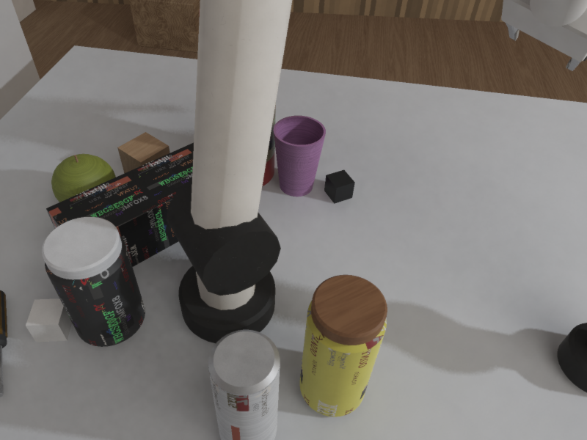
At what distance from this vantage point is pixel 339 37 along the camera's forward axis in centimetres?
266.3

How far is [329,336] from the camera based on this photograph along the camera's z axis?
375 millimetres

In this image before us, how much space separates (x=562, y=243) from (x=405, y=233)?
206 millimetres

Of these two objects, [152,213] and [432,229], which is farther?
[432,229]

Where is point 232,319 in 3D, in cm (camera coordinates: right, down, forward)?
(-6.2, 10.1, 49.9)

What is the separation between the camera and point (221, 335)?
1.646 feet

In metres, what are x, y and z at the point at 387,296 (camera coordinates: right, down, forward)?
(0.109, 0.089, 0.570)

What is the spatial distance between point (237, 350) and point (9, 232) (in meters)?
0.41

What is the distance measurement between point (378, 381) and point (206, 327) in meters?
0.18

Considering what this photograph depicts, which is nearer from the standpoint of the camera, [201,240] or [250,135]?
[250,135]

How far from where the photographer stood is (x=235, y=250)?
0.42m

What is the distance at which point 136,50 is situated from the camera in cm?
246.3

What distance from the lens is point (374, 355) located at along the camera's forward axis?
0.40m

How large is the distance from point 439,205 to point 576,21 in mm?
299

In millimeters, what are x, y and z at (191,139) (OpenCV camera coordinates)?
(-160, -125, 765)

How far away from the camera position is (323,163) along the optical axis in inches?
29.00

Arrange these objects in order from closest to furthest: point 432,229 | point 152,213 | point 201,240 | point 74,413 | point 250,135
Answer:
point 250,135 → point 201,240 → point 74,413 → point 152,213 → point 432,229

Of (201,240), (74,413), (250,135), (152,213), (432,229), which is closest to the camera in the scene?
(250,135)

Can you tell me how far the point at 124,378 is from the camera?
48.7 centimetres

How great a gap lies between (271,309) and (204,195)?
0.17 meters

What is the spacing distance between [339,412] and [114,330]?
235mm

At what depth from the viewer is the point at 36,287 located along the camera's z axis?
559 millimetres

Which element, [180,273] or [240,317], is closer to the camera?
[240,317]
